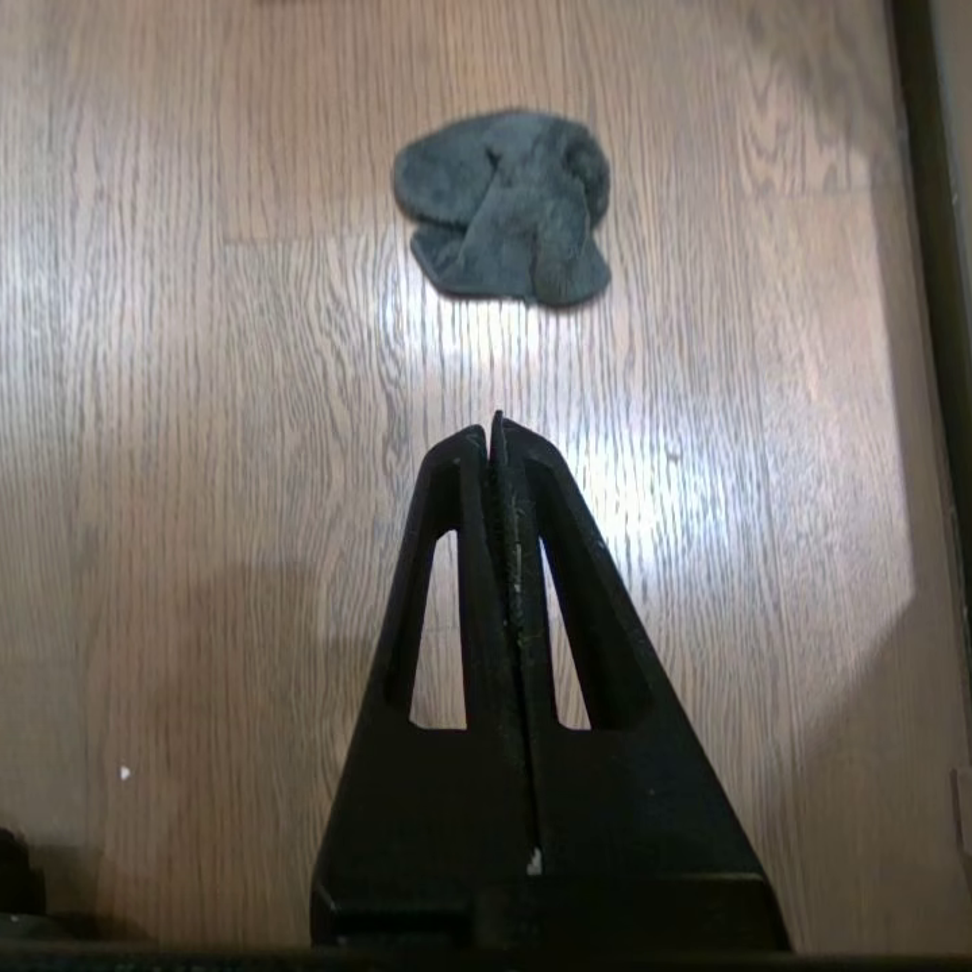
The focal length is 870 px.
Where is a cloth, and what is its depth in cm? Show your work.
Pixel: (505, 207)
Edge pixels: (399, 207), (606, 210)
Size in the image = √((606 − 399)² + (210 − 207)²) = 207 px
True size ≈ 14.7 cm
Distance from the camera = focal length × true size ÷ size in the image = 870 × 14.7 ÷ 207 = 61.8 cm
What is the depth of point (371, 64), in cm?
64.8
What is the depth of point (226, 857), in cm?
60.7
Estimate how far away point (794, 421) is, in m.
0.620
